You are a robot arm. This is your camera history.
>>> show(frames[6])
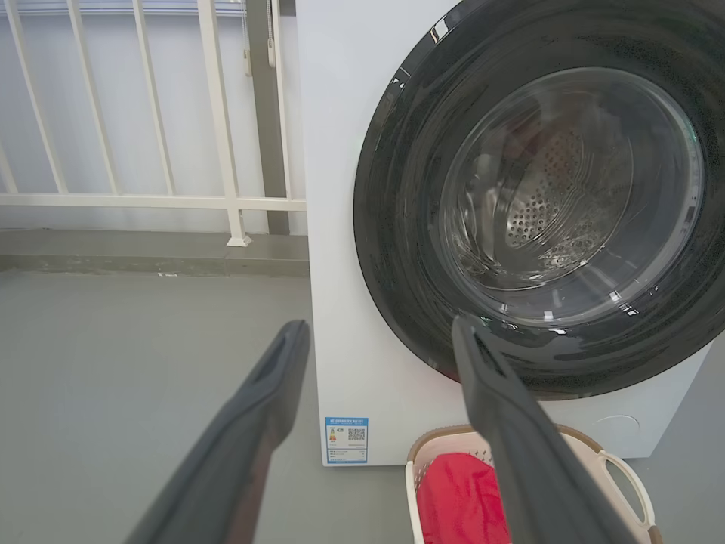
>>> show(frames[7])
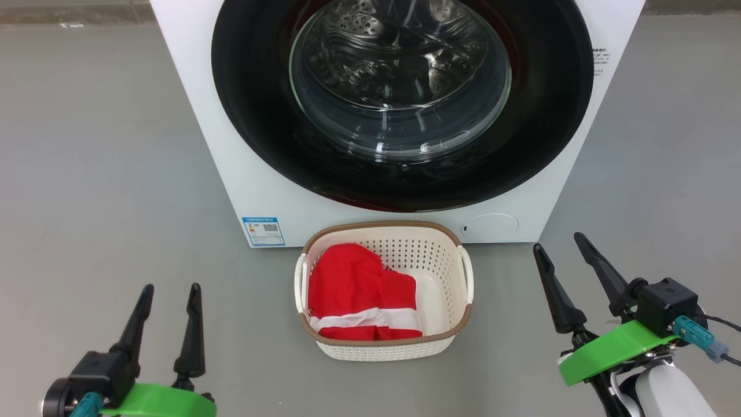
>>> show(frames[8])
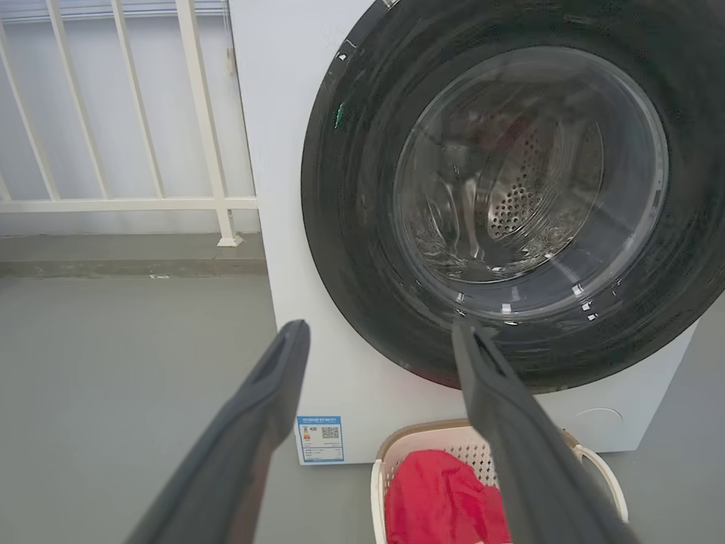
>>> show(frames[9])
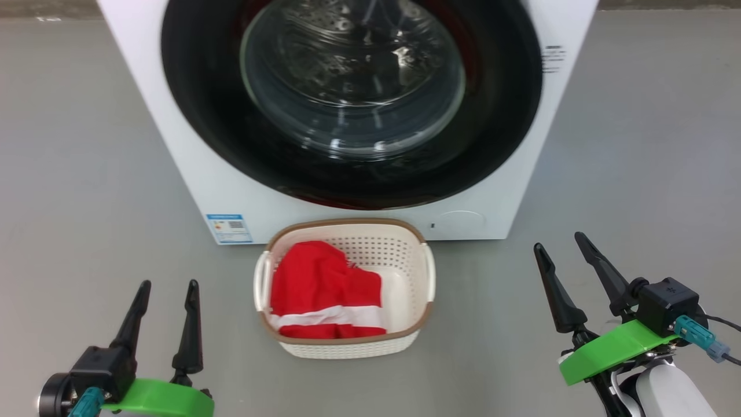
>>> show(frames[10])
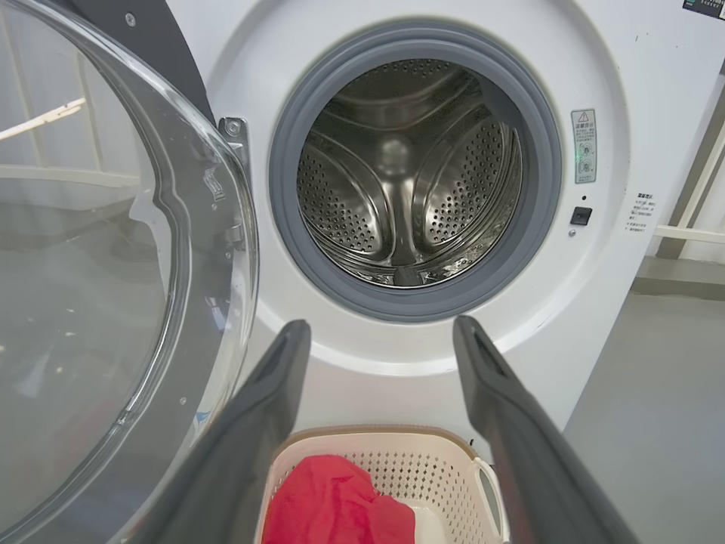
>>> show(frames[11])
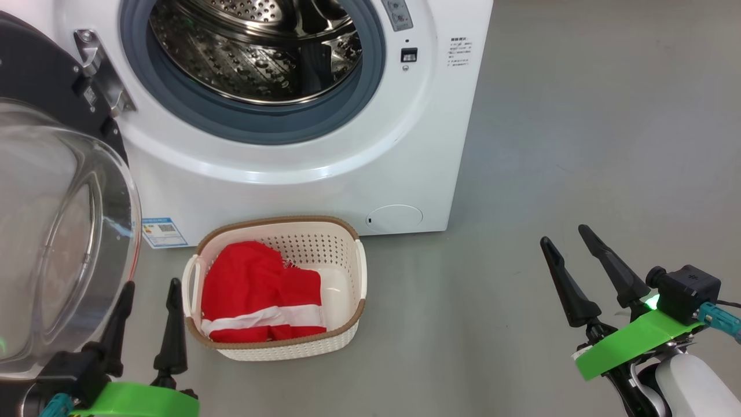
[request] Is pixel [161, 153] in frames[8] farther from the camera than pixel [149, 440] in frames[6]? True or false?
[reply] True.
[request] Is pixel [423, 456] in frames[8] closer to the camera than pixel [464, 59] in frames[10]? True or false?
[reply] False.
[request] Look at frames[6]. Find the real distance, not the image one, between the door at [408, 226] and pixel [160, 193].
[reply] 1.042 metres.
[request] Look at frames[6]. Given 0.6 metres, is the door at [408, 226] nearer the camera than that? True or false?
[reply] True.
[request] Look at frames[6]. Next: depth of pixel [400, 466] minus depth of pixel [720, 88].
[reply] 0.299 metres.
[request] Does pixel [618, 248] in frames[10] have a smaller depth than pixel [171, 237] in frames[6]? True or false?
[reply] True.
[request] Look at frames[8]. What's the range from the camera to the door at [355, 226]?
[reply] 0.399 metres.
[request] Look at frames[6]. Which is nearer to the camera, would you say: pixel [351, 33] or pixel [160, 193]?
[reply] Pixel [351, 33].
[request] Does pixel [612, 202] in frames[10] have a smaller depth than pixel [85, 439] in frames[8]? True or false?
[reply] True.
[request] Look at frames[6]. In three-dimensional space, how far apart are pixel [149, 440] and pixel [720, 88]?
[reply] 0.866 metres.
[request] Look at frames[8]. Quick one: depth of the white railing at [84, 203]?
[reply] 1.171 metres.
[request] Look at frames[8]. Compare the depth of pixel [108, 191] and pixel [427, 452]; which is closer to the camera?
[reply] Pixel [427, 452].
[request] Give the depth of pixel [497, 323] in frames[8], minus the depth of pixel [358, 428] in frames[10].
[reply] -0.086 metres.
